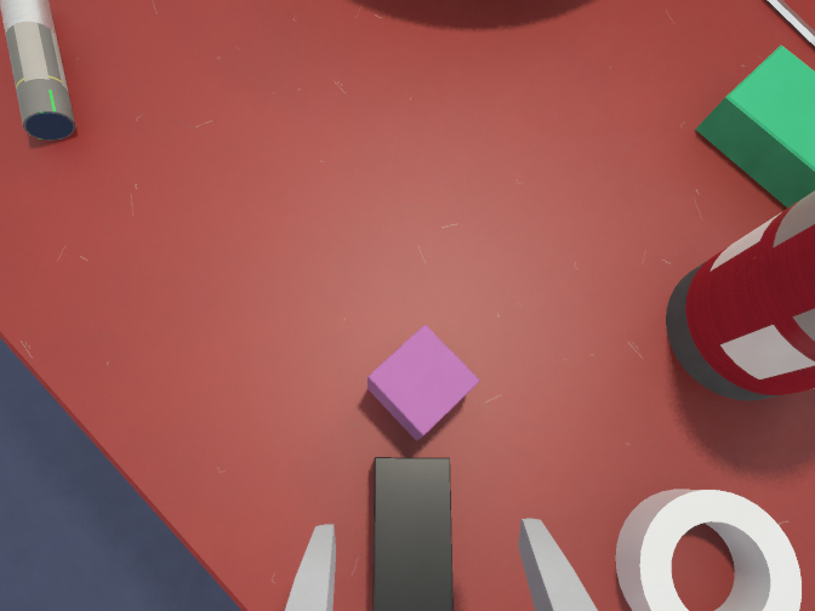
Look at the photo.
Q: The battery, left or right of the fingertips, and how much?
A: Looks like 0.141 meters to the left.
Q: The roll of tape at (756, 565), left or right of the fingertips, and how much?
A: Looks like 0.114 meters to the right.
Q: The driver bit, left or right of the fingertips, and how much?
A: Looks like 0.177 meters to the right.
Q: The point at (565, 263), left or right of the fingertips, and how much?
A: Looks like 0.064 meters to the right.
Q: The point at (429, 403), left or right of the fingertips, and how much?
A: Looks like 0.006 meters to the right.
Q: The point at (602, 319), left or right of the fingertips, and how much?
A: Looks like 0.076 meters to the right.
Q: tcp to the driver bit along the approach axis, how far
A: 0.192 meters ahead.
